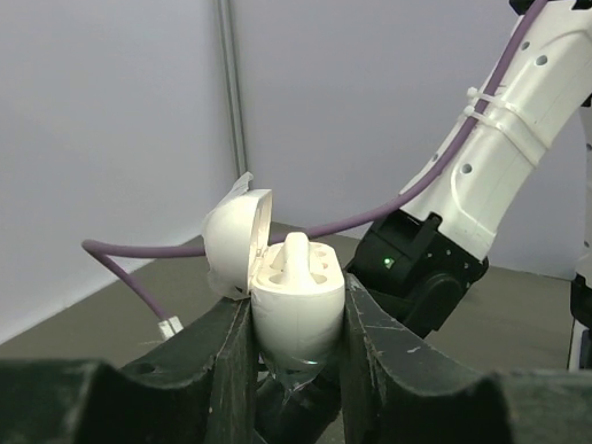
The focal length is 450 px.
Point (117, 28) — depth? 76.9 cm
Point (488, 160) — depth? 30.3 cm
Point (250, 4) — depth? 93.2 cm
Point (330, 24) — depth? 85.8 cm
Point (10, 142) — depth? 65.5 cm
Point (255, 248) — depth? 11.6 cm
